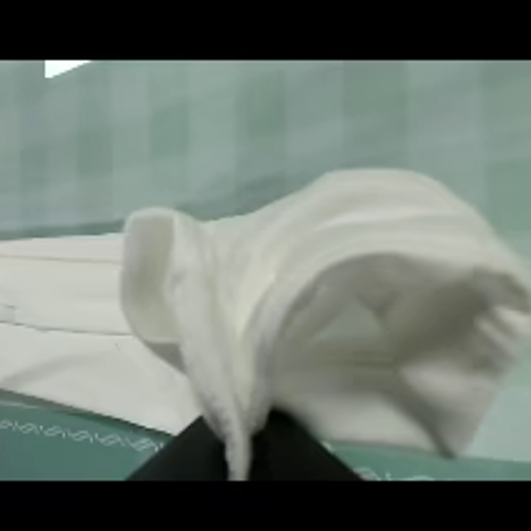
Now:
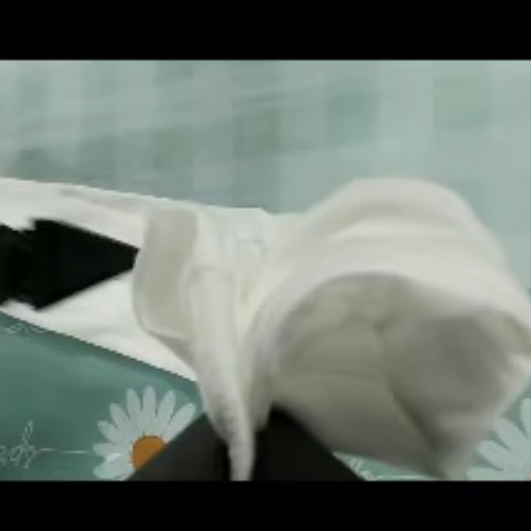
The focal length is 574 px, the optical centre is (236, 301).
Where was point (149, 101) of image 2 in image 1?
[144, 187]
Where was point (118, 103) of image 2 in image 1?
[115, 189]
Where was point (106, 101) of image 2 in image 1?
[103, 185]
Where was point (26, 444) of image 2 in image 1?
out of view
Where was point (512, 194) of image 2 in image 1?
out of view
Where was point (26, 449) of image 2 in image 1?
out of view
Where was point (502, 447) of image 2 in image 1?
out of view
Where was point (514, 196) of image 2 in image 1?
out of view
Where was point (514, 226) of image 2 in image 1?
out of view
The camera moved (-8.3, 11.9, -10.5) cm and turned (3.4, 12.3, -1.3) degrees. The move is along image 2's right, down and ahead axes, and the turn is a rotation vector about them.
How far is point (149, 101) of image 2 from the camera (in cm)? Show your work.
Match in image 1: (144, 187)
Lens distortion: small
Corrected for the turn = (144, 187) rotated by (-3.4, -12.3, 1.3) degrees = (15, 213)
Shift in x = 15 − 149 = -134 px
Pixels from centre = 15 − 236 = -221 px
Depth = (focal length × move right − pixels from centre × move ahead) / shift = (574 × (-8.3) − (-221) × (-10.5)) / (-134) = (-4764.2 − 2320.5) / (-134) = -7084.7 / (-134) = 52.9 cm
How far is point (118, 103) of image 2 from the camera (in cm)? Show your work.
Match in image 1: (115, 189)
Lens distortion: small
Corrected for the turn = (115, 189) rotated by (-3.4, -12.3, 1.3) degrees = (-18, 213)
Shift in x = -18 − 118 = -136 px
Pixels from centre = -18 − 236 = -254 px
Depth = (focal length × move right − pixels from centre × move ahead) / shift = (574 × (-8.3) − (-254) × (-10.5)) / (-136) = (-4764.2 − 2667) / (-136) = -7431.2 / (-136) = 54.6 cm
